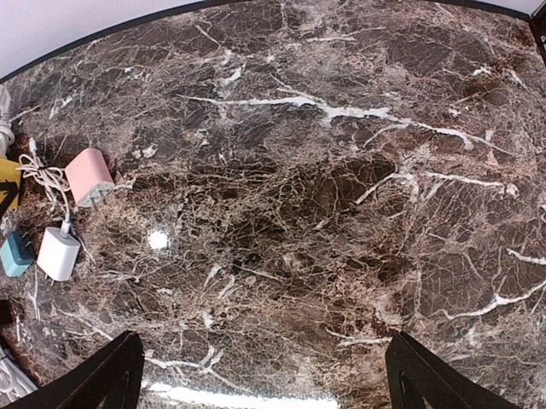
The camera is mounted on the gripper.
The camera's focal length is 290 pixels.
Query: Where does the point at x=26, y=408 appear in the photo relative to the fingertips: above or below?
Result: The point at x=26, y=408 appears below the fingertips in the photo.
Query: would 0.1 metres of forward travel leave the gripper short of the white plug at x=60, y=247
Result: yes
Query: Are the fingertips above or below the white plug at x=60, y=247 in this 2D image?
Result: The fingertips appear below the white plug at x=60, y=247 in the 2D image.
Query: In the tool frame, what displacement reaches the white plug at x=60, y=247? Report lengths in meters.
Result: You'd move 0.204 metres to the left, 0.053 metres down and 0.135 metres forward.
